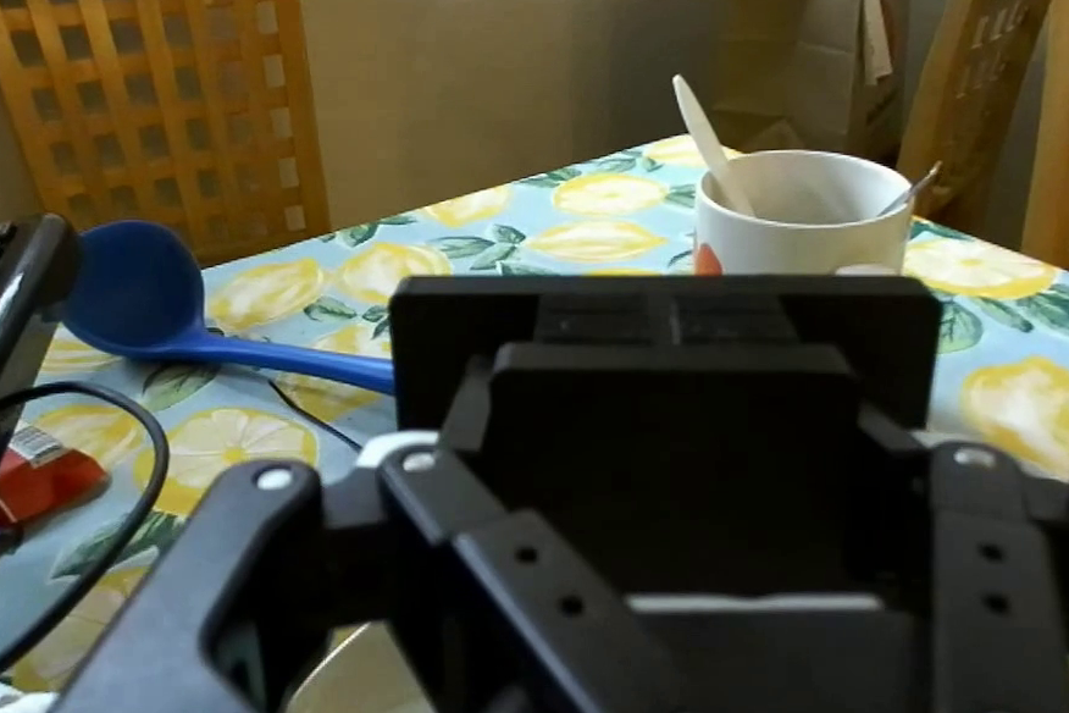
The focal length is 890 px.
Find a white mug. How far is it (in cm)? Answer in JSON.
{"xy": [819, 232], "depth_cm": 32.9}
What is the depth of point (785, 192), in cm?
40.4
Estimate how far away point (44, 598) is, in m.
0.343
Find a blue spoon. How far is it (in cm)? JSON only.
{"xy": [136, 302], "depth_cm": 48.7}
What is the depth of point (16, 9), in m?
1.078
